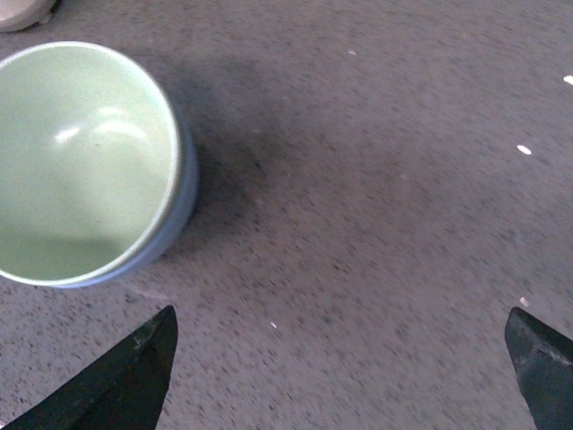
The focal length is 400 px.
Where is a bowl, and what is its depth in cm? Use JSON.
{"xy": [89, 162], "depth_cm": 27.8}
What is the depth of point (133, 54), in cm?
30.9
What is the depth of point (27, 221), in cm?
24.4
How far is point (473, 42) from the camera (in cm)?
27.3
